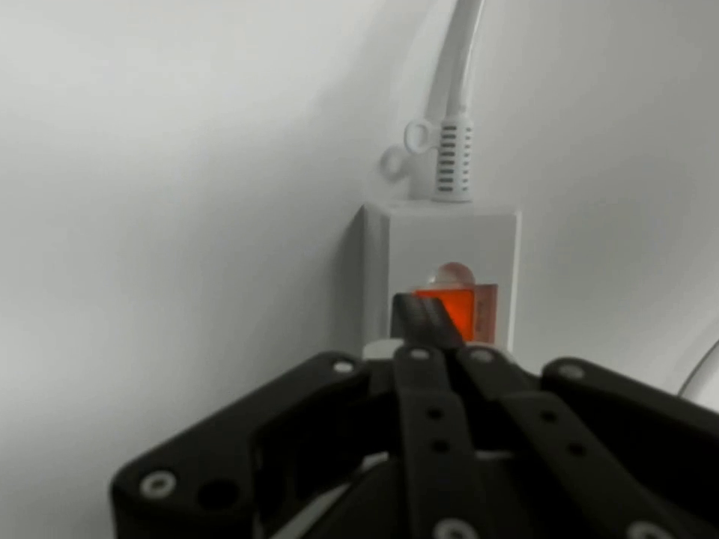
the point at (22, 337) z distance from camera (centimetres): 20.9
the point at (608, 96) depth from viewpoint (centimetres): 22.5
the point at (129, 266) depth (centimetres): 20.9
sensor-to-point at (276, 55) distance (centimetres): 20.2
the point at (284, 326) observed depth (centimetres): 22.4
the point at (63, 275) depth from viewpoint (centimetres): 20.7
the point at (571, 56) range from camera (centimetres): 21.9
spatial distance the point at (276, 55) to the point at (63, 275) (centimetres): 11.8
